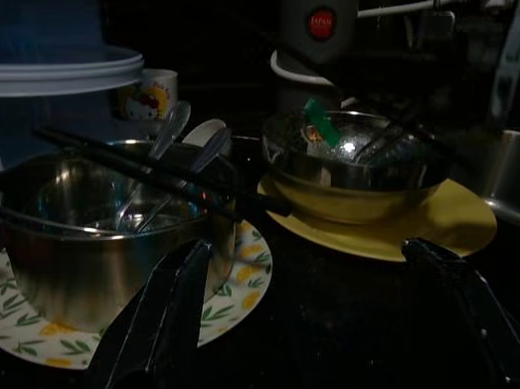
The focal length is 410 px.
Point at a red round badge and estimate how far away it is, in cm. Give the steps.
Position in the image: (320, 22)
Edge pixels: (315, 38), (327, 8)
Apparent size = √((327 − 315)² + (38 − 8)²) = 32 px
Real size ≈ 4.3 cm
Distance from the camera = focal length × real size / apparent size = 410 × 4.3 / 32 = 55.1 cm
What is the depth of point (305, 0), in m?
0.570
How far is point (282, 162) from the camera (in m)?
0.330
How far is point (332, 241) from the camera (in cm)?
32.5
